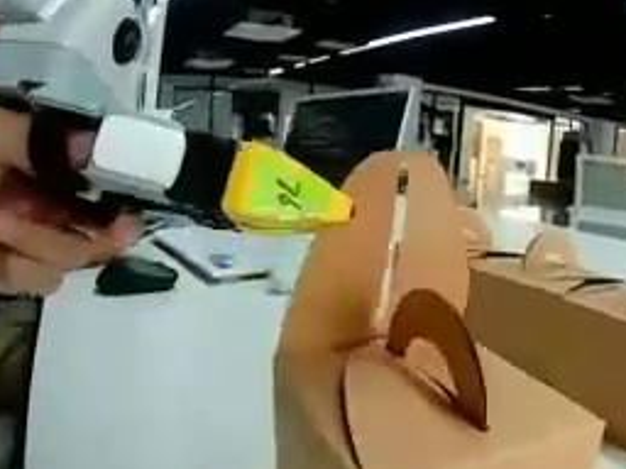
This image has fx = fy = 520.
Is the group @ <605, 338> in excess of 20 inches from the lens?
No
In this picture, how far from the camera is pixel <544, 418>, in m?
0.150 metres from the camera.
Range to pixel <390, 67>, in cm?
It's 550.6 centimetres away.
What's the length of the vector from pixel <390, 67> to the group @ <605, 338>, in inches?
They're about 221.0 inches apart.
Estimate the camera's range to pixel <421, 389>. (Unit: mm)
Somewhere near 173 millimetres.
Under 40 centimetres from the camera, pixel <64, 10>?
Yes
